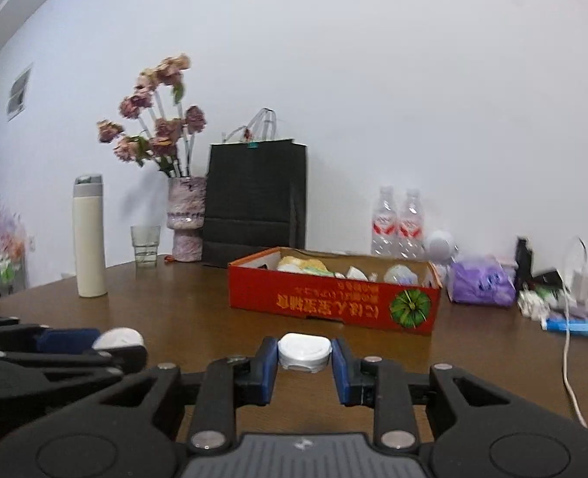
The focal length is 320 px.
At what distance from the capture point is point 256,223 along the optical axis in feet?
2.571

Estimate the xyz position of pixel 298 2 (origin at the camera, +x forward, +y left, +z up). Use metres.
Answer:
(0.803, -0.006, 0.734)

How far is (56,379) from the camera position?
9.8cm

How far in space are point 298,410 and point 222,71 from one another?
0.971m

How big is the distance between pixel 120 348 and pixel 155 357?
180 millimetres

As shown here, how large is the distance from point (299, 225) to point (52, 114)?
151.7 centimetres

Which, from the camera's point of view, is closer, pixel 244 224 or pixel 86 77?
pixel 244 224

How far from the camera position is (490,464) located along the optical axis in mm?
39

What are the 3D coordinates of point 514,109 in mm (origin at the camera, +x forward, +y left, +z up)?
(646, -562, 351)

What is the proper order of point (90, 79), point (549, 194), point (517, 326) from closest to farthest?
point (517, 326)
point (549, 194)
point (90, 79)

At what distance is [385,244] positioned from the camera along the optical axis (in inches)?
29.71

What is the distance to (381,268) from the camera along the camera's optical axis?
641 mm

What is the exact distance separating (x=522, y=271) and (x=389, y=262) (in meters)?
0.337

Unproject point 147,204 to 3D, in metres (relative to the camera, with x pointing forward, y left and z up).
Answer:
(1.052, 0.512, 0.129)

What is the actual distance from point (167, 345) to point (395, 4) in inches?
38.73

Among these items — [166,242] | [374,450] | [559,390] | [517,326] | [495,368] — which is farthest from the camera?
[166,242]

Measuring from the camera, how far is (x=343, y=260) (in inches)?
26.33

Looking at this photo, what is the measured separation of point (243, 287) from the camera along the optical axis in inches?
19.71

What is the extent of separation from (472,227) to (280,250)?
0.478 metres

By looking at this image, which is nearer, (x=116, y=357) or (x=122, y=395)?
(x=122, y=395)

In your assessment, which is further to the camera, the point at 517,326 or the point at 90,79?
the point at 90,79

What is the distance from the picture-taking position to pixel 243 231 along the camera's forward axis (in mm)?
798

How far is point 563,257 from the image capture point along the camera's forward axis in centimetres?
63.1
